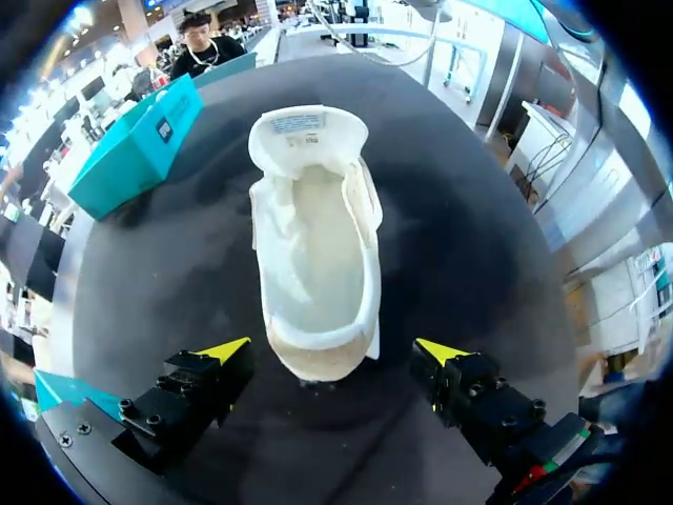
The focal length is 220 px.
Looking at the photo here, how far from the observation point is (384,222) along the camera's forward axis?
26.0cm

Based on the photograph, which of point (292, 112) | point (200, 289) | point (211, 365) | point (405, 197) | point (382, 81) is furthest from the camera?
point (382, 81)

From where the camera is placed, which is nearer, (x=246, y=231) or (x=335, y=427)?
(x=335, y=427)

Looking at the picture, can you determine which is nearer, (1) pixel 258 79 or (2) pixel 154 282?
(2) pixel 154 282

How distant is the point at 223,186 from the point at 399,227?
267 mm

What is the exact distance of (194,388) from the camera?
0.052m

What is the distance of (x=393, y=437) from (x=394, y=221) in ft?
0.796

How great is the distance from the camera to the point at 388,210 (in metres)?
0.266

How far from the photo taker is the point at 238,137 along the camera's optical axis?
0.365 metres

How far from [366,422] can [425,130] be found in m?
0.451

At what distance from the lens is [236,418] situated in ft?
0.572

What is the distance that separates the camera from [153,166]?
0.970ft

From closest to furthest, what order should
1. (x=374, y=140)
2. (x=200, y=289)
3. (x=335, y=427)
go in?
(x=335, y=427) → (x=200, y=289) → (x=374, y=140)

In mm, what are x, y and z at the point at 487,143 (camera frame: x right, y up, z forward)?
(1286, 960, 1366)

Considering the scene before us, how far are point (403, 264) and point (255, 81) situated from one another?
0.728 metres

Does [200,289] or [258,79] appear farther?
[258,79]

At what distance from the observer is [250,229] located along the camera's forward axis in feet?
0.876

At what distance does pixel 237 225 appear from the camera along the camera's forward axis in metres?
0.272

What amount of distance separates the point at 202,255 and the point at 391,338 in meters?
0.250

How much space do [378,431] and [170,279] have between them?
31.2 centimetres

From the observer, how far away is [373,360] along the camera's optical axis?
0.648 feet

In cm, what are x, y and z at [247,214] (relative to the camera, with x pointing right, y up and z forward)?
(-11.7, 5.8, 27.9)

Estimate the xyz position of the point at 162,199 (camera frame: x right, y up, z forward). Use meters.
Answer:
(-0.321, 0.109, 0.313)
